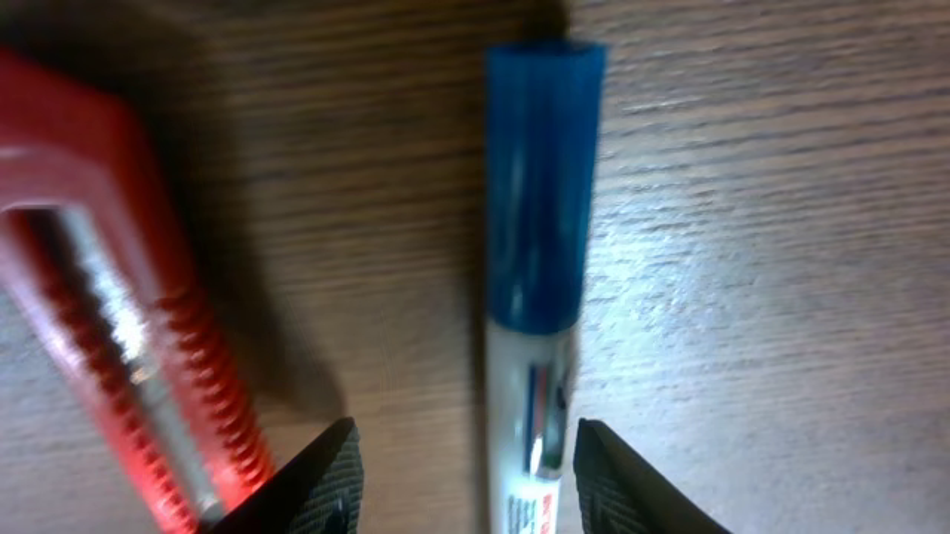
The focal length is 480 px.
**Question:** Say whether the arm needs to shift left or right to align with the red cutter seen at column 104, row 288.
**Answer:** left

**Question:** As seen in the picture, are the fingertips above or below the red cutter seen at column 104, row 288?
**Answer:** below

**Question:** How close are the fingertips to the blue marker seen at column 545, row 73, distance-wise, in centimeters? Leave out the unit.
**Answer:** 7.0

